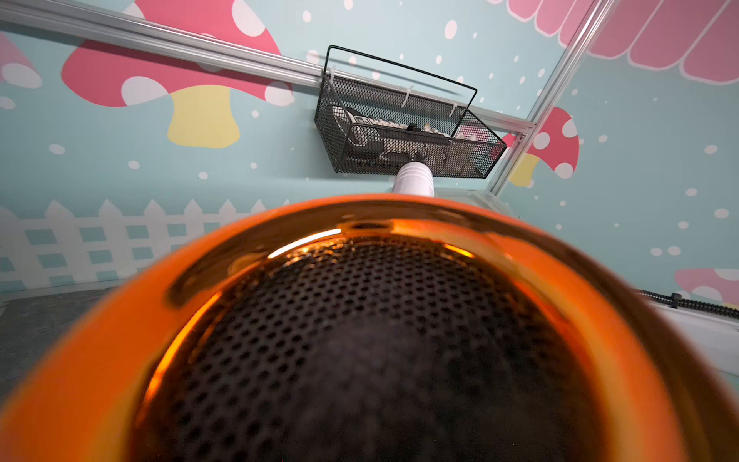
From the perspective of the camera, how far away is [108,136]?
393 millimetres

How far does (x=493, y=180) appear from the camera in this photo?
2.893ft

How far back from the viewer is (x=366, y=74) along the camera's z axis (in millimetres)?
517

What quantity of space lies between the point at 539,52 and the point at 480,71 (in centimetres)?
18.6

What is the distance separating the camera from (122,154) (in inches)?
16.31

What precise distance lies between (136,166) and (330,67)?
359 millimetres

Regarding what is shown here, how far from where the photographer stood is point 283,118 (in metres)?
0.492

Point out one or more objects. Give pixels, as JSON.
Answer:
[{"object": "black perforated grille", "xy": [360, 339]}]

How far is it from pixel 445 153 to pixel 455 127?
197 millimetres

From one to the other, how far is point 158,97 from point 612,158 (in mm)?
956

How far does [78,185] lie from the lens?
1.349 feet

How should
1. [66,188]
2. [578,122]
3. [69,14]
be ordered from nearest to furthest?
1. [69,14]
2. [66,188]
3. [578,122]

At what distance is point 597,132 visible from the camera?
663mm

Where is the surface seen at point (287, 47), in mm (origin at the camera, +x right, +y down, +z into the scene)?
(-144, -277, 432)

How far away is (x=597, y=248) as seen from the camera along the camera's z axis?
0.675 m

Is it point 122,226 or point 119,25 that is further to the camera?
point 122,226

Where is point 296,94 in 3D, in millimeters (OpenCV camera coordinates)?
(-142, -225, 480)

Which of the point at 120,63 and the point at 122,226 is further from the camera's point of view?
the point at 122,226
